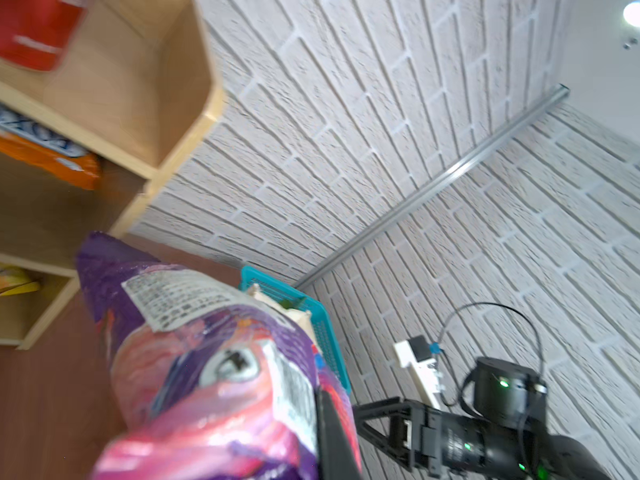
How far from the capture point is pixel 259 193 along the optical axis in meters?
0.657

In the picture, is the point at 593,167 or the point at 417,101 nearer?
the point at 417,101

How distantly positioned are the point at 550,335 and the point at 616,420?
162 mm

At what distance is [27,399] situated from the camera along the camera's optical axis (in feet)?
0.980

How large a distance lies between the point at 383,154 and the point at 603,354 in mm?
612

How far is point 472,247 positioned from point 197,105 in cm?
76.9

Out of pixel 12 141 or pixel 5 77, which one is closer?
pixel 5 77

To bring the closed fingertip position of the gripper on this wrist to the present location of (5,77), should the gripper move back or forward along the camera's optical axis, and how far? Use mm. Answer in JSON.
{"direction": "forward", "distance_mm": 64}

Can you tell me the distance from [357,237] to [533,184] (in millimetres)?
492

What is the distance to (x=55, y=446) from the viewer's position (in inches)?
11.60

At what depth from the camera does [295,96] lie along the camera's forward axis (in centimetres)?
51.5

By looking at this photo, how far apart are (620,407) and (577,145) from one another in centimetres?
55.4

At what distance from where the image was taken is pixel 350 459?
0.063 metres

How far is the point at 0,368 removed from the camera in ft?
0.967

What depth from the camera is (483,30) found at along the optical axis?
22.19 inches

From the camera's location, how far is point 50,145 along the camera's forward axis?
0.302m

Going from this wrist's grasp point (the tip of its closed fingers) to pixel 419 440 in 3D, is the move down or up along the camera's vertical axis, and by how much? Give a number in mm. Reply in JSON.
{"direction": "down", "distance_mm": 163}

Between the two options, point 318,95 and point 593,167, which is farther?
point 593,167

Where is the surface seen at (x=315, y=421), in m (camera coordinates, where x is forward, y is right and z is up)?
(0.074, -0.002, -0.047)

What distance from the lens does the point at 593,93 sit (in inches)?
27.41

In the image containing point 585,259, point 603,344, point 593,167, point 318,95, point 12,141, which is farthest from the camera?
point 593,167

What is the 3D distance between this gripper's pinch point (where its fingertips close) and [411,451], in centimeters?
29.7

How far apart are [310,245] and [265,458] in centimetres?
84.3

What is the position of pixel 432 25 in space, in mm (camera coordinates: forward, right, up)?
(514, 201, 361)

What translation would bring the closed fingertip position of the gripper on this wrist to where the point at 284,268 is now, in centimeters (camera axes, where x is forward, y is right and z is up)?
(84.7, -12.3, -4.1)

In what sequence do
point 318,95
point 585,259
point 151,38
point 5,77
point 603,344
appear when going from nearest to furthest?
point 5,77 < point 151,38 < point 318,95 < point 603,344 < point 585,259

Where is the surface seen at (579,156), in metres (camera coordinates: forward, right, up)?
(0.712, 0.638, 0.192)
